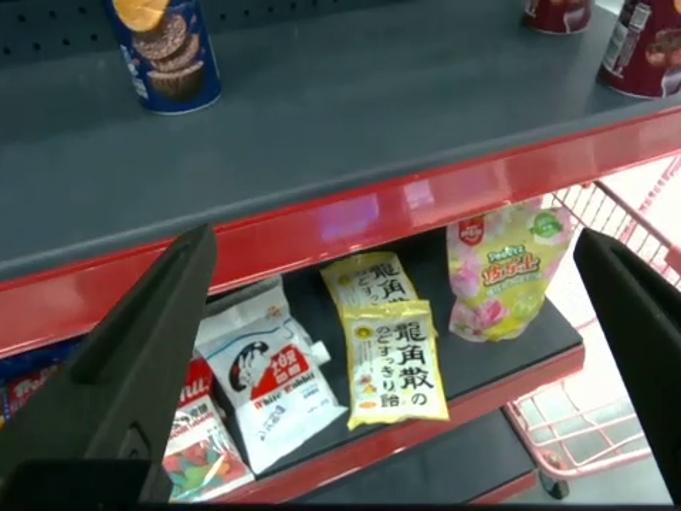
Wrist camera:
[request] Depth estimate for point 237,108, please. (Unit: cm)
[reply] 37.0 cm
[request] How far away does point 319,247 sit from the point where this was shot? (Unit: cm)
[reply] 29.7 cm
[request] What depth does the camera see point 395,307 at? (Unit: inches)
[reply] 27.6 in
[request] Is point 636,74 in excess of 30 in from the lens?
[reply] nope
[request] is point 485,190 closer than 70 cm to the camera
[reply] yep
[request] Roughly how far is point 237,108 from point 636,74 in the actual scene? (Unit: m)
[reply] 0.311 m
